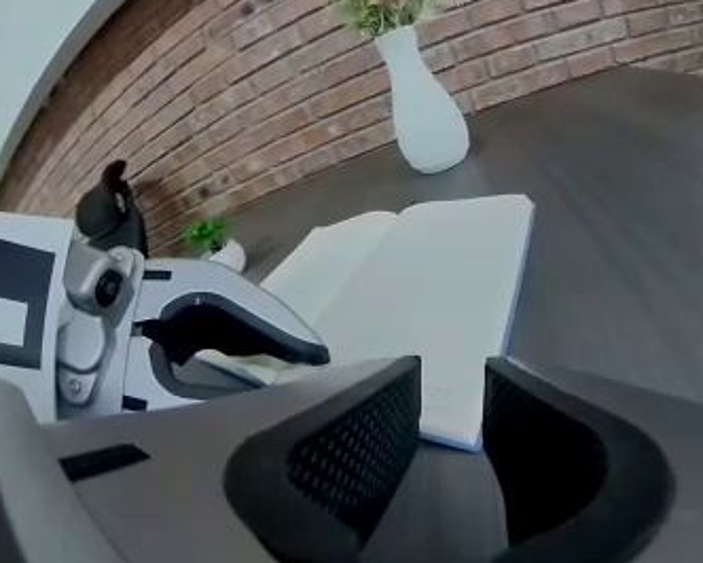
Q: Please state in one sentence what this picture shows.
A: The picture shows a robotic gripper close to an open, blank book on a dark surface, with a second robotic gripper at the left and a brick wall behind.
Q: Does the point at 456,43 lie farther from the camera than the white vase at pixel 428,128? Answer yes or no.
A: Yes
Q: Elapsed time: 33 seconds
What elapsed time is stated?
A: The stated elapsed time is 33 seconds.
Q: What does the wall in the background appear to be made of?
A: Reddish-brown bricks.
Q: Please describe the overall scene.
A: An open book with blank pages lies on a dark tabletop, with robotic grippers at the left and in the foreground. A white vase holding flowers and a small green plant in a white pot stand farther back. A brick wall forms the background.
